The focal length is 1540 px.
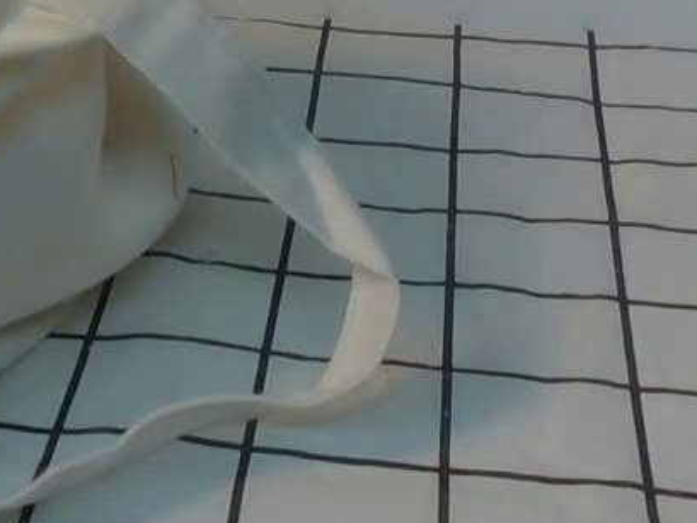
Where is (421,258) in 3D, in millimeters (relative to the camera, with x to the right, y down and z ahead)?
(21, -1, 460)

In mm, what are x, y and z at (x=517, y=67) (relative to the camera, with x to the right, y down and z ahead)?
(61, -70, 570)

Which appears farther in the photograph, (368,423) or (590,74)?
(590,74)

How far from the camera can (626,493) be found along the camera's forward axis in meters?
0.380

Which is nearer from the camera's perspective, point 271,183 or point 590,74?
point 271,183

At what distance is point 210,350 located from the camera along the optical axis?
16.25 inches

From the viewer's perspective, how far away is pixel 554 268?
46.1cm

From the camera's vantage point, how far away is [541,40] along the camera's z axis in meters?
0.592

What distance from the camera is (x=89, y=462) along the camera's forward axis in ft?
1.189

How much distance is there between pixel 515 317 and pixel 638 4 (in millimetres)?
200

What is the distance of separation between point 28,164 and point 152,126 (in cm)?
6.3

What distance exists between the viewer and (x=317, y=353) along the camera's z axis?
0.415 meters

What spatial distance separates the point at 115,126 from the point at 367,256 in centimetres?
7.4

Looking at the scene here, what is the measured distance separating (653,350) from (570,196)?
7.9cm

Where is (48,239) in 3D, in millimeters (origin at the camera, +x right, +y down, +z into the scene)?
(-73, -5, 371)

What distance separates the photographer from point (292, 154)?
1.230ft

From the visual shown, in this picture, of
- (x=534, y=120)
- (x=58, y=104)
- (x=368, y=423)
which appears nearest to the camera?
(x=58, y=104)

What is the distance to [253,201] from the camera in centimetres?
47.8

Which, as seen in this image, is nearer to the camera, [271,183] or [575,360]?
[271,183]

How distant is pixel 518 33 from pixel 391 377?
223mm

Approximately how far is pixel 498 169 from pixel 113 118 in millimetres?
158

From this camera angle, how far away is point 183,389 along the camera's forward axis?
1.305 ft

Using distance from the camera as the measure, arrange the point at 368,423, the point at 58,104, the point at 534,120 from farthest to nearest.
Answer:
1. the point at 534,120
2. the point at 368,423
3. the point at 58,104
